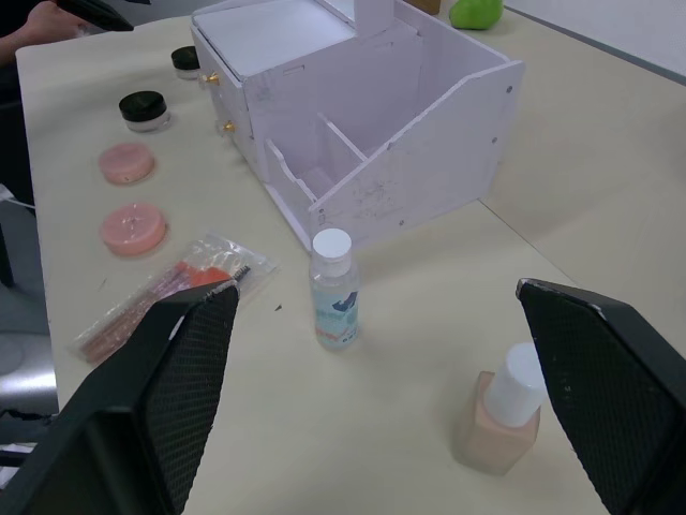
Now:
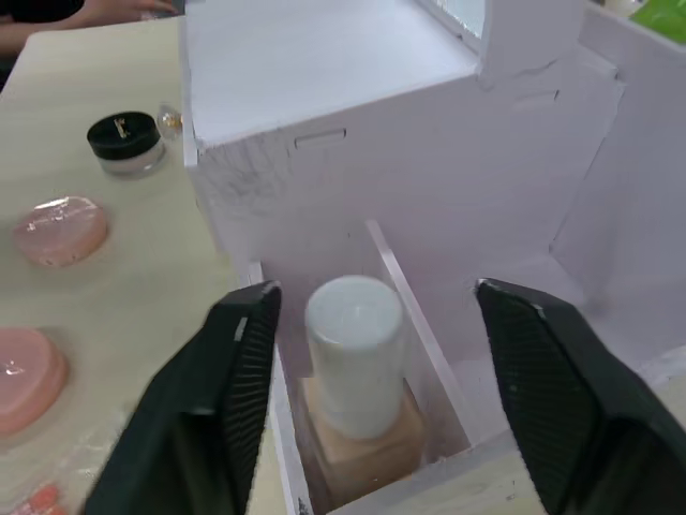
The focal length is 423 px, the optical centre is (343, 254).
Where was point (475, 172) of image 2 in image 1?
[364, 84]
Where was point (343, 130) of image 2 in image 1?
[303, 65]
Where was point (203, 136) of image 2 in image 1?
[242, 73]
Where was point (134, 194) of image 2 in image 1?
[160, 141]
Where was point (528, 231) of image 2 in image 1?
[398, 118]
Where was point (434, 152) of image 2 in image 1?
[344, 75]
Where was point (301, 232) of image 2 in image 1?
[288, 120]
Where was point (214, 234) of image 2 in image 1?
[248, 124]
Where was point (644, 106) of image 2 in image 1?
[431, 45]
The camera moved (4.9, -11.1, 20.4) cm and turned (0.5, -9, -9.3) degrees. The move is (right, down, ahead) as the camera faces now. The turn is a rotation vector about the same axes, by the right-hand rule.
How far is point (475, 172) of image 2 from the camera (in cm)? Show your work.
In image 1: (364, 84)
Lens distortion: small
With the camera's turn undone = (364, 84) rotated by (-0.5, 9, 9.3) degrees = (459, 95)
Shift in y = 95 − 172 = -77 px
Pixels from centre = 95 − 254 = -159 px
Depth = (focal length × move down − pixels from centre × move ahead) / shift = (423 × (-11.1) − (-159) × 20.4) / (-77) = (-4695.3 − (-3243.6)) / (-77) = -1451.7 / (-77) = 18.9 cm
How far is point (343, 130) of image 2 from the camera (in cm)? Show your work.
In image 1: (303, 65)
Lens distortion: small
With the camera's turn undone = (303, 65) rotated by (-0.5, 9, 9.3) degrees = (400, 70)
Shift in y = 70 − 130 = -60 px
Pixels from centre = 70 − 254 = -184 px
Depth = (focal length × move down − pixels from centre × move ahead) / shift = (423 × (-11.1) − (-184) × 20.4) / (-60) = (-4695.3 − (-3753.6)) / (-60) = -941.7 / (-60) = 15.7 cm
